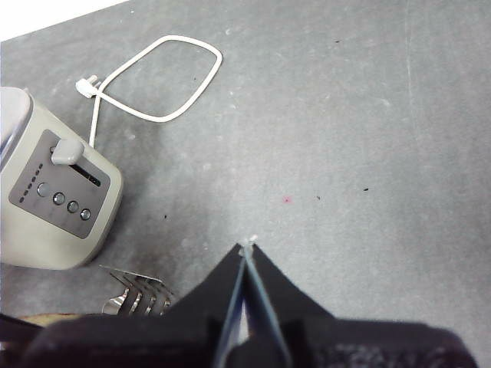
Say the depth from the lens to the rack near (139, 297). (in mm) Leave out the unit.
396

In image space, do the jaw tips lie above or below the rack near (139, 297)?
Above.

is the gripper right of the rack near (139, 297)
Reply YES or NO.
YES.

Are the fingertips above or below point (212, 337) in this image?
Above.

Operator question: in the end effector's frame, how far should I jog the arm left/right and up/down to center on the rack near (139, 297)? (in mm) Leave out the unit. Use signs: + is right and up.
(-128, -193)

